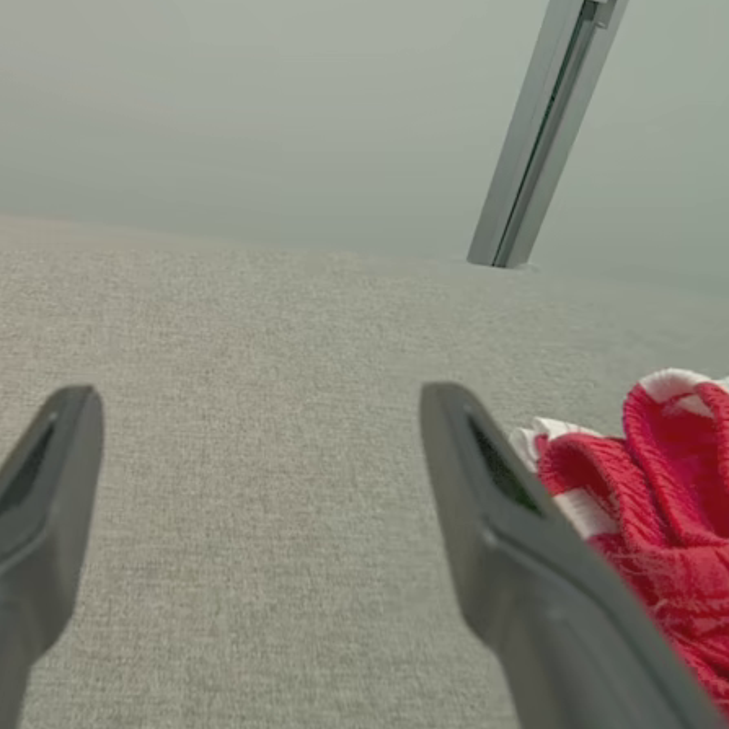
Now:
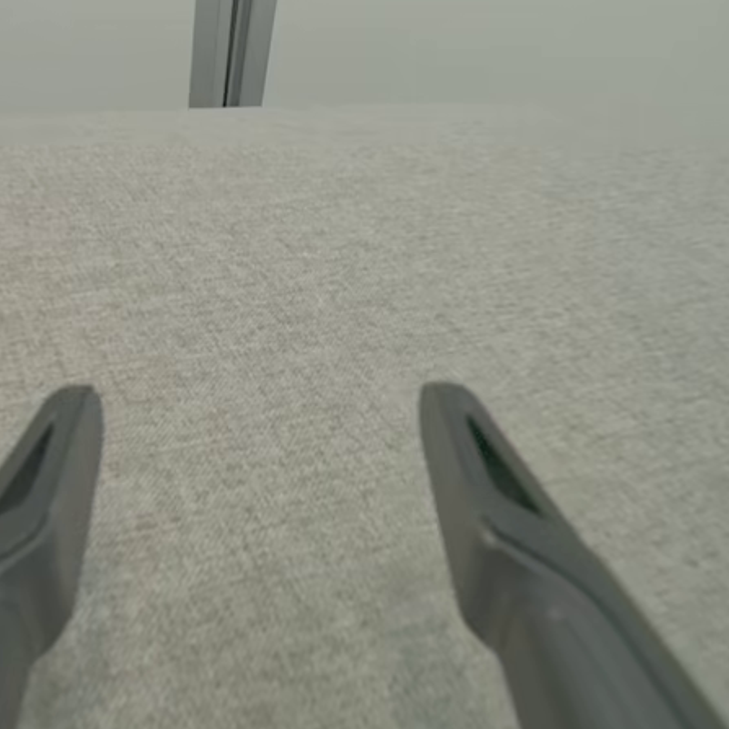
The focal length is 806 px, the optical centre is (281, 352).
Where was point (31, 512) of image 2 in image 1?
on the gripper
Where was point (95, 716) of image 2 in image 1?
[442, 542]
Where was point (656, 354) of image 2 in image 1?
out of view
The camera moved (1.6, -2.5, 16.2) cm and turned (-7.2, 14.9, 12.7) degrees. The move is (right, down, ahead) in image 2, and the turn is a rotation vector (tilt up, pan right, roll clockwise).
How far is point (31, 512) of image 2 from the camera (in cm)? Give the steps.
In image 1: it moves with the camera, so can't triangulate
Estimated depth ≈ 8.0 cm
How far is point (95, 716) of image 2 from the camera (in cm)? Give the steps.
In image 1: (442, 542)
Lens distortion: small
With the camera's turn undone = (442, 542) rotated by (7.2, -14.9, -12.7) degrees = (256, 419)
Disparity in y = 419 − 716 = -297 px
Pixels from centre = 419 − 352 = 67 px
Depth = (focal length × move down − pixels from centre × move ahead) / disparity = (806 × (-2.5) − 67 × 16.2) / (-297) = (-2015 − 1085.4) / (-297) = -3100.4 / (-297) = 10.4 cm
